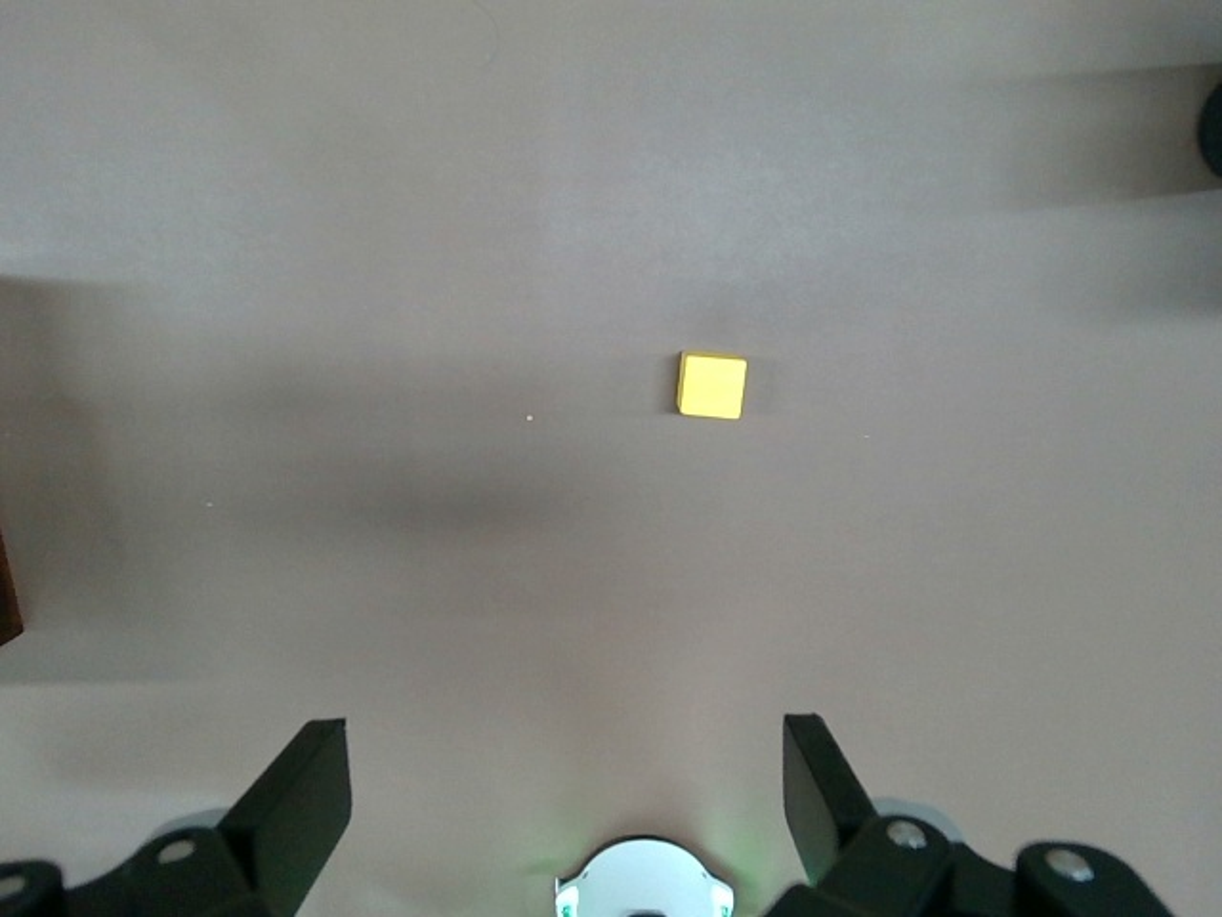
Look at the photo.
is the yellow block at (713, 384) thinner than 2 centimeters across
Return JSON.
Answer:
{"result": false}
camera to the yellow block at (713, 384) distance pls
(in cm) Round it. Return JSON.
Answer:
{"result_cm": 61}
